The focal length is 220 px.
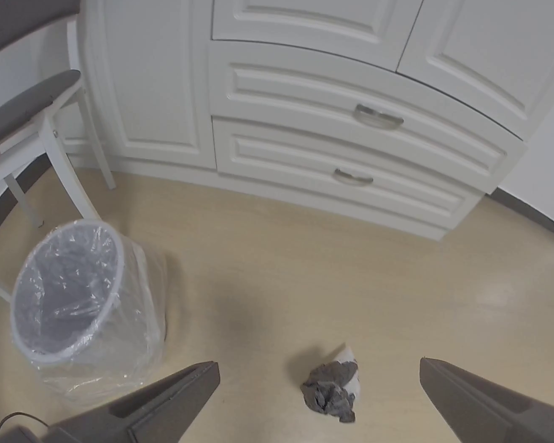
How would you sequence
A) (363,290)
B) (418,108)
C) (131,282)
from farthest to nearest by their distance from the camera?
(363,290), (418,108), (131,282)

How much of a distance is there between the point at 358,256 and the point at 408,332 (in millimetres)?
253

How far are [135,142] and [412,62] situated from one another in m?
0.808

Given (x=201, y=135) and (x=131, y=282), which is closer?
(x=131, y=282)

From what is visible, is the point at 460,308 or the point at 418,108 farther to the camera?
the point at 460,308

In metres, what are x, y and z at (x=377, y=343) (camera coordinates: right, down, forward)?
(0.228, 0.281, 0.422)

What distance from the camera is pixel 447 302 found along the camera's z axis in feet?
1.633

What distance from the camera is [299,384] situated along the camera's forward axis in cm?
36.4

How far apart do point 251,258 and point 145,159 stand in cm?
52.9

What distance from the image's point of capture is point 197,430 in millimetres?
292

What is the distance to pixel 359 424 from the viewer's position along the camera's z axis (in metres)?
0.300

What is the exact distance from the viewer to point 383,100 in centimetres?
41.2

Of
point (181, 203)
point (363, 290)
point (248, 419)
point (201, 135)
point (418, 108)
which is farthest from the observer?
point (181, 203)

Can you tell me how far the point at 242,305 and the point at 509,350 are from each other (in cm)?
84.1

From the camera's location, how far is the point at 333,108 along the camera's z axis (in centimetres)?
46.1

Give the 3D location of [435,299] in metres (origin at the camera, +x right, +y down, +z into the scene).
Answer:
(0.459, 0.218, 0.505)

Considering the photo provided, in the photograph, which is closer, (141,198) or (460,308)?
(460,308)

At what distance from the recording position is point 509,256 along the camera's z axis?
25.86 inches

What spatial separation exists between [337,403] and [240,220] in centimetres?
53.3

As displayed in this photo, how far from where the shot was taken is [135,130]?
0.637m

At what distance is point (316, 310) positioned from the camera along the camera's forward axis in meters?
0.478

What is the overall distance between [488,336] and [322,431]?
1.908 ft

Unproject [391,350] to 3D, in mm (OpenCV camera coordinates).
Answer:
(263, 298, 410)
